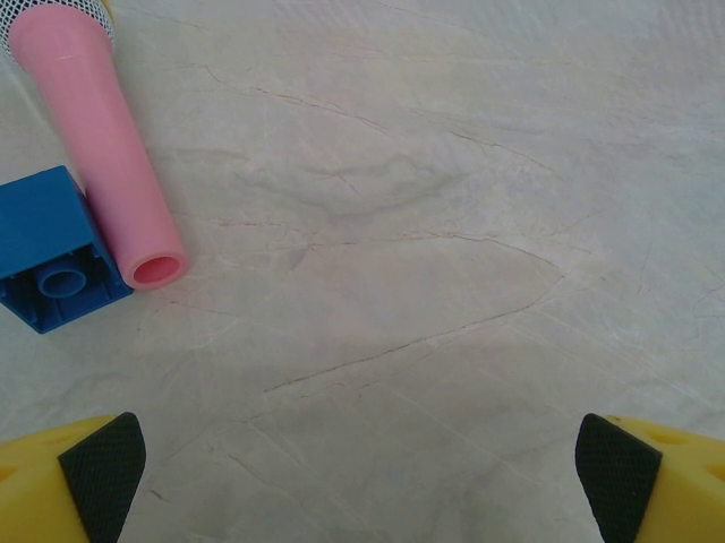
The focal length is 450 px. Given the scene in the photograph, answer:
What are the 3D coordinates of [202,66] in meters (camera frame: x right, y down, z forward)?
(-0.083, -0.112, 0.239)

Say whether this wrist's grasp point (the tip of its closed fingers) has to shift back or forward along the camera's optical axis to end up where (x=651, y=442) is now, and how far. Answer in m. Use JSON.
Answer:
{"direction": "back", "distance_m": 0.017}

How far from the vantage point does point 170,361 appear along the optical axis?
14.5 centimetres

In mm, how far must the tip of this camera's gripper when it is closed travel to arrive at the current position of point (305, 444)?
45

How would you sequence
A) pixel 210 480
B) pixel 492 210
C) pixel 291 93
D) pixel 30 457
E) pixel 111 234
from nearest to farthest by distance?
pixel 30 457, pixel 210 480, pixel 111 234, pixel 492 210, pixel 291 93

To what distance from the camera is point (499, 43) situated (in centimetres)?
26.3

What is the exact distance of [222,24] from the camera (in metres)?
0.26

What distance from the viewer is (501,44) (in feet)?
0.86

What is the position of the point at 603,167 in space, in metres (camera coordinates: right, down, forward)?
(0.115, -0.049, 0.205)

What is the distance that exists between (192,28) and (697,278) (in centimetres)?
28.7

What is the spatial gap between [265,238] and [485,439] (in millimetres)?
107

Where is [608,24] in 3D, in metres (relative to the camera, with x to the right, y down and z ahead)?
(0.162, -0.160, 0.282)

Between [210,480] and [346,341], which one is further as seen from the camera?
[346,341]

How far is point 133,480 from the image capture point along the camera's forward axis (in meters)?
0.09

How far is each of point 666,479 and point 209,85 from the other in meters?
0.24

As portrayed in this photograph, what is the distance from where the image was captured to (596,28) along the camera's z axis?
27.8 centimetres

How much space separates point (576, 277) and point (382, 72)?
5.89 inches

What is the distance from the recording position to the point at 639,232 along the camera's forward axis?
0.603 ft

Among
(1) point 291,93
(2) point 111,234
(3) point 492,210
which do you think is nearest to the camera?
(2) point 111,234

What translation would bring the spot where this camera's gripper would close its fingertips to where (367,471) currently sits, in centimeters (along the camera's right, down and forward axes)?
(0.3, 2.3, 3.6)

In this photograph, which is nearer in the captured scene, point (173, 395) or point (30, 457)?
point (30, 457)

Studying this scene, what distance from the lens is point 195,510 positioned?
0.12 m

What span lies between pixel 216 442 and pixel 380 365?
0.06 m

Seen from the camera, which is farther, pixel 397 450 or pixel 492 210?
pixel 492 210

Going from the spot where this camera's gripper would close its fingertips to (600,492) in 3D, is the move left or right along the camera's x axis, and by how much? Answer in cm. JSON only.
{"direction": "right", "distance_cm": 4.7}

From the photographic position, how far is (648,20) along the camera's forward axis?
11.25 inches

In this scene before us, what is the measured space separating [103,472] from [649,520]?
0.10m
